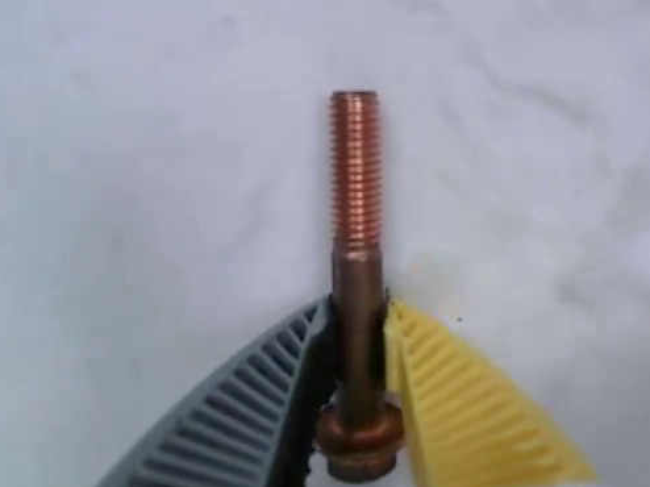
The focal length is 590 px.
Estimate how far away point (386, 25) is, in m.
0.111
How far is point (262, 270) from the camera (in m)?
0.129
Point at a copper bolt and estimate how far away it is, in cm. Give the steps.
Pixel: (361, 431)
Edge pixels: (359, 92), (359, 481)
Apparent size = 481 - 92 = 389 px
Actual size ~ 7.6 cm
Distance from the camera = focal length * actual size / apparent size = 590 * 7.6 / 389 = 11.5 cm
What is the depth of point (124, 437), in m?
0.146
